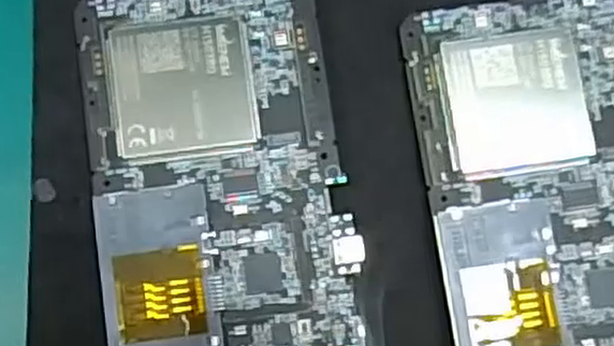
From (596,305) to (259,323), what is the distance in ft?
0.319

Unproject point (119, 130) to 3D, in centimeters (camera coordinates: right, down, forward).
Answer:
(-5.5, -1.2, 22.5)

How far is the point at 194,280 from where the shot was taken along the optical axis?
21.7 cm

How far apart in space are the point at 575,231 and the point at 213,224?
10.6 cm

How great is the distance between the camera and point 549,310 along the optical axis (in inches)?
9.00

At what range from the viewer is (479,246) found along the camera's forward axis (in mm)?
227

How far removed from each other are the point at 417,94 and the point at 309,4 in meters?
0.042

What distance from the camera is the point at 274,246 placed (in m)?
0.225

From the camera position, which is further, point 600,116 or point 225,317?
point 600,116

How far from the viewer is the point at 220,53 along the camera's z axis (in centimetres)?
23.2

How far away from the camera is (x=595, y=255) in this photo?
234 millimetres

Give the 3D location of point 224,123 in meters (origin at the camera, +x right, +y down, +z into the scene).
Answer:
(-0.024, -0.015, 0.229)

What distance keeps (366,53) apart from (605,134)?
0.075 m

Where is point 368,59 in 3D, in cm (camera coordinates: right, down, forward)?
(1.8, -3.5, 24.5)

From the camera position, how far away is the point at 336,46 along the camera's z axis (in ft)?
0.807

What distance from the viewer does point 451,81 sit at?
0.238 metres

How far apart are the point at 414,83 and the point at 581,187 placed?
0.057 meters

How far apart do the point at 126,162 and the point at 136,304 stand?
0.042 meters

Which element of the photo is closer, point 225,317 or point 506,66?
point 225,317

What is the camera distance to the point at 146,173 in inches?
8.88
